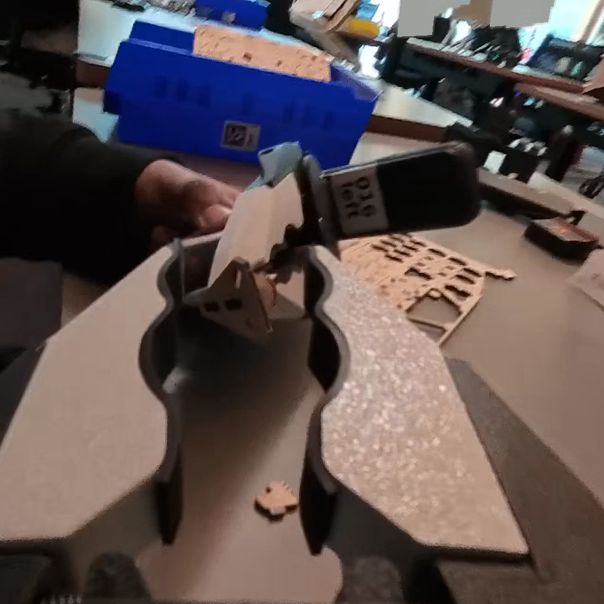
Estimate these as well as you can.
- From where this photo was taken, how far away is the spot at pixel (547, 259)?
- 0.553 metres.
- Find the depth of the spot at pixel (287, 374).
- 0.283 metres.
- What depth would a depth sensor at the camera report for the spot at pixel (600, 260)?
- 0.501 metres.
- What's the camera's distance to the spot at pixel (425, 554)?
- 0.065 metres.
